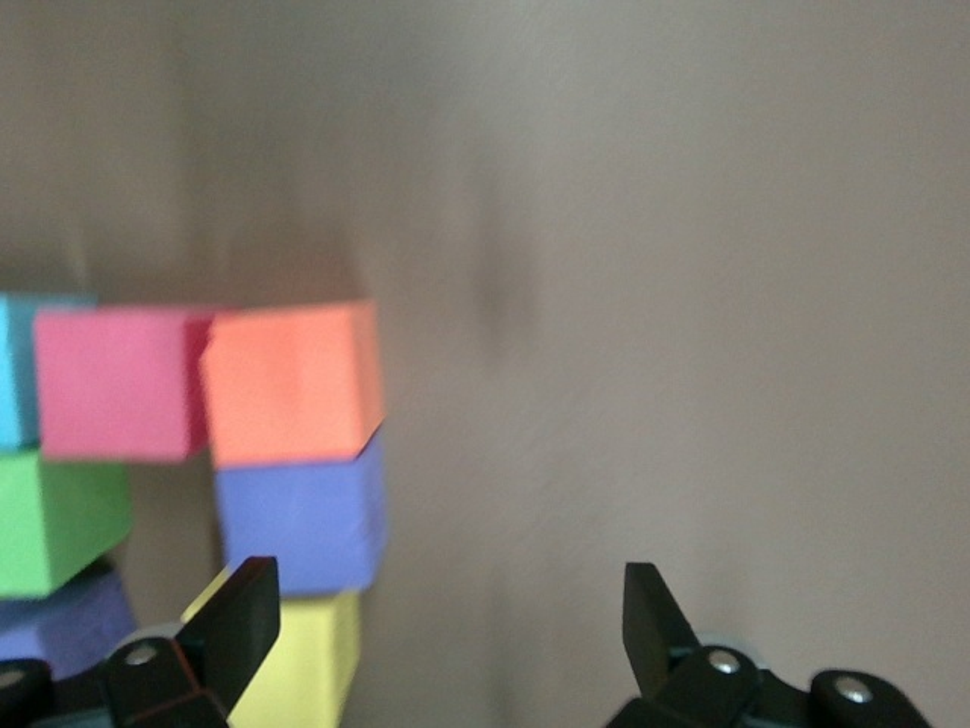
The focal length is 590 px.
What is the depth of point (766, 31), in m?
0.285
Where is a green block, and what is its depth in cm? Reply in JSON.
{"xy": [65, 511], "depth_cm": 25.4}
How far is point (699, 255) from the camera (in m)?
0.296
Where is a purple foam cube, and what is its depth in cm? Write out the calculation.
Pixel: (314, 516)
Opposite edges: (298, 465), (315, 594)
Apparent size = √((315 - 298)² + (594 - 465)²) = 130 px
Real size ≈ 5.7 cm
Distance = focal length × real size / apparent size = 590 × 5.7 / 130 = 25.9 cm
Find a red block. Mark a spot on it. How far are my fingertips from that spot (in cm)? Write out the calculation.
Where the fingertips would meet: at (452, 592), depth ≈ 16.4 cm
Red block: at (118, 390), depth ≈ 23.4 cm
Ahead = object depth - fingertip depth = 23.4 - 16.4 = 7.0 cm
Right of the fingertips ≈ -13.8 cm
Down from the fingertips ≈ -5.4 cm
Straight-line distance = √(ahead² + right² + down²) = √(7.0² + (-13.8)² + (-5.4)²) = 16.4 cm
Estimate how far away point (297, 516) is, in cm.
24.5
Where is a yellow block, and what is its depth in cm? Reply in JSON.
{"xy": [300, 686], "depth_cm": 24.4}
